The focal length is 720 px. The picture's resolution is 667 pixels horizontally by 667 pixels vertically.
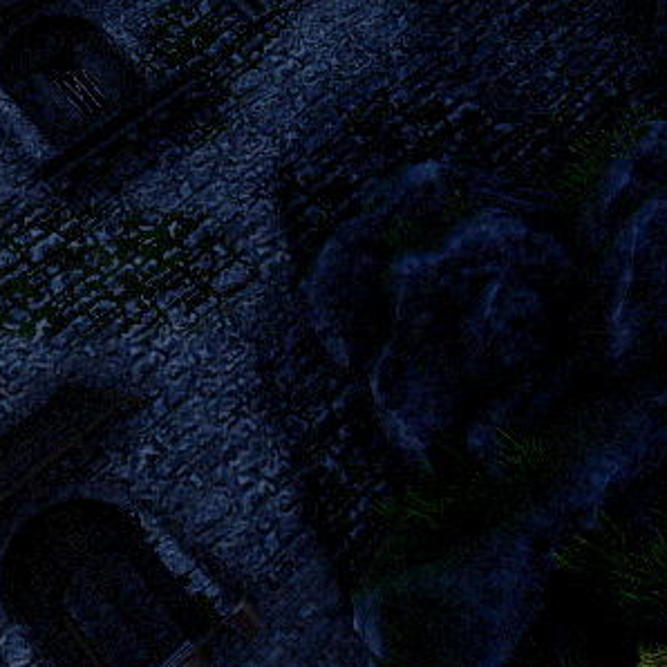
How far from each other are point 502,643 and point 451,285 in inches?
214

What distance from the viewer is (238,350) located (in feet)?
49.4

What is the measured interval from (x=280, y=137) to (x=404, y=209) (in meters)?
4.59

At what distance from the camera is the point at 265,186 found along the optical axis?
638 inches

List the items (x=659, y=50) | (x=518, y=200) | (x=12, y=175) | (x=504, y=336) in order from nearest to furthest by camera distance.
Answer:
(x=504, y=336), (x=518, y=200), (x=12, y=175), (x=659, y=50)

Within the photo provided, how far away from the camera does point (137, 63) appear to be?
16666mm

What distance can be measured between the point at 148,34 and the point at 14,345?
8.19m

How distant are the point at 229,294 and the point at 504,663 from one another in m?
9.22

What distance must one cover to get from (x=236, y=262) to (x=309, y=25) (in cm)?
656

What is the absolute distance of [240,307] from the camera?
15340 mm

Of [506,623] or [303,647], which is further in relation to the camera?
[303,647]

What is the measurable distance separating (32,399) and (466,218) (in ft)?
30.4

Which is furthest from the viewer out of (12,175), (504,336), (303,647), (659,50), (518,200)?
(659,50)

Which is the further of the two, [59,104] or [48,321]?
[59,104]

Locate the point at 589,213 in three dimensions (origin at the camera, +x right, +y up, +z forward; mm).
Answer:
(4419, 2097, 12630)

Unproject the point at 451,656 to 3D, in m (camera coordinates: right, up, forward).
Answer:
(1.46, -4.06, 9.19)

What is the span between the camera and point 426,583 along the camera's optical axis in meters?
9.88

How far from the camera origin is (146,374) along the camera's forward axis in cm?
1473

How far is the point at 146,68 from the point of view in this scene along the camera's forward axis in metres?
16.6

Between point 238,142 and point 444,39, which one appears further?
point 444,39

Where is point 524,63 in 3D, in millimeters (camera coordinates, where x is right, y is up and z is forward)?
(4503, 6423, 17116)

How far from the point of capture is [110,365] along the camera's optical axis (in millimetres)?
14712

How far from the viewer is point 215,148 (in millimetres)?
16350
